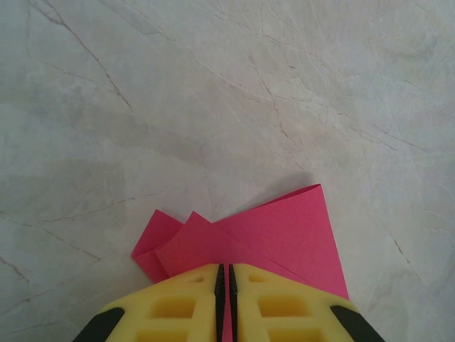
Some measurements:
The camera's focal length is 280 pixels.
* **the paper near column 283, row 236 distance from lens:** 11cm.
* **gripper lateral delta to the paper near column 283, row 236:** Right: 2cm.
